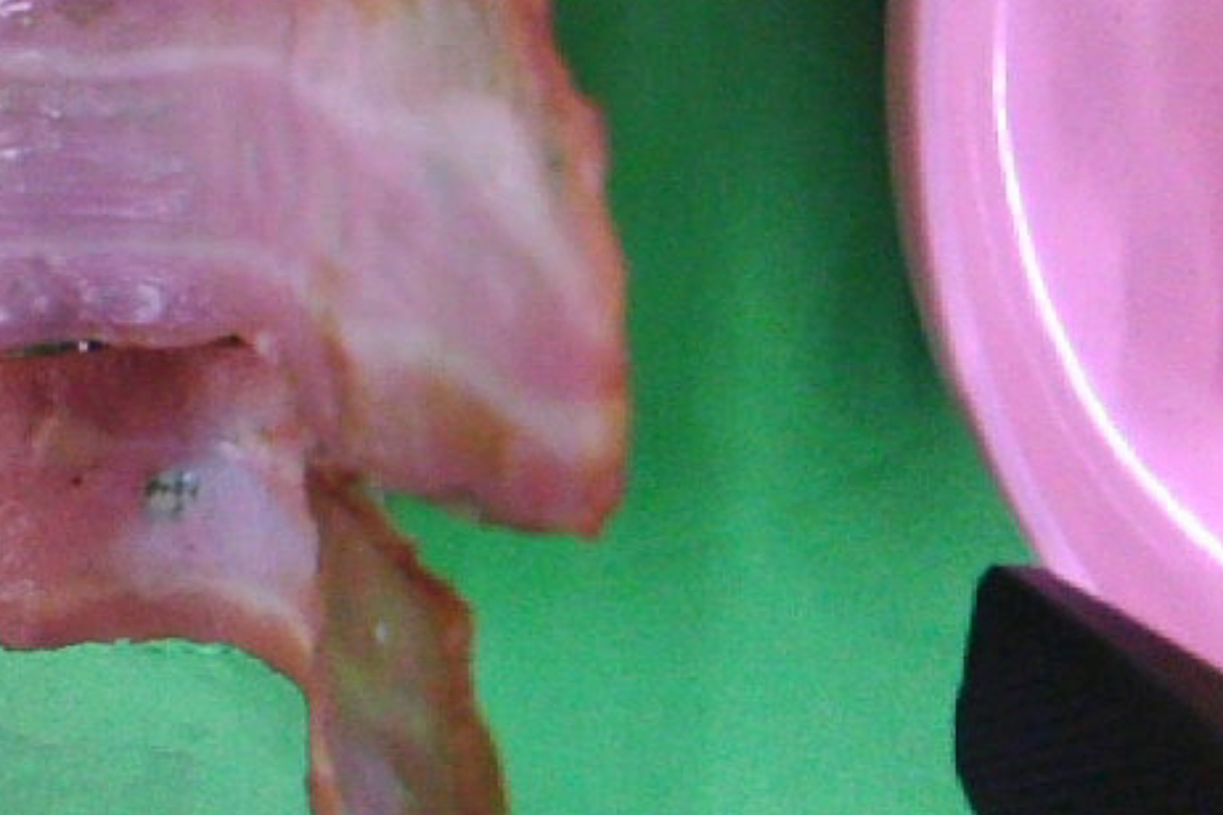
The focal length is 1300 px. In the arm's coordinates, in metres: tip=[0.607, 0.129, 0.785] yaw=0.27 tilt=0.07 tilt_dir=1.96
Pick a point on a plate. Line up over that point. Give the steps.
Plate: pixel (1086, 183)
Where the gripper would land: (441, 668)
Gap right in the image ≈ 0.076 m
Gap up in the image ≈ 0.038 m
Image right, in the arm's axes = (cos(yaw), sin(yaw)) = (cos(0.27), sin(0.27)) = (0.964, 0.267)
Image up, in the arm's axes = (-sin(yaw), cos(yaw)) = (-0.267, 0.964)
Move = gap right × image right + gap up × image up = 0.076 × (0.964, 0.267) + 0.038 × (-0.267, 0.964) = (0.063, 0.057) m
Target = tip + move = (0.607, 0.129) + (0.063, 0.057) = (0.670, 0.186) m
Distance to move = √(0.063² + 0.057²) = 0.085 m
Lined up already (within 0.02 m)? 0.085 ≥ 0.02, so no
